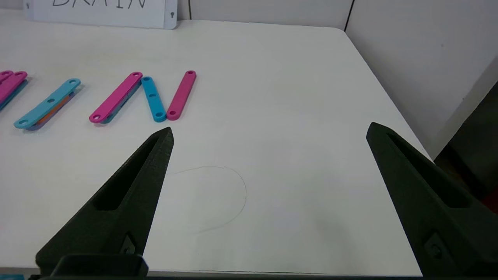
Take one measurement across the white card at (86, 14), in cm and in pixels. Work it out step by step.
True size ≈ 34.5 cm
Edges: (25, 14), (176, 14)
Size in the image = 176 - 25 = 151 px
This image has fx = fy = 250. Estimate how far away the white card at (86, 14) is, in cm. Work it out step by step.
Depth = focal length * true size / size in the image = 250 * 34.5 / 151 = 57.1 cm
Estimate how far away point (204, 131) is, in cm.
33.6
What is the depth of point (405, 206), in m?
0.10
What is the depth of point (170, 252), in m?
0.22
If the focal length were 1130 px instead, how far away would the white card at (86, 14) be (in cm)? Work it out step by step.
Depth = focal length * true size / size in the image = 1130 * 34.5 / 151 = 258.2 cm
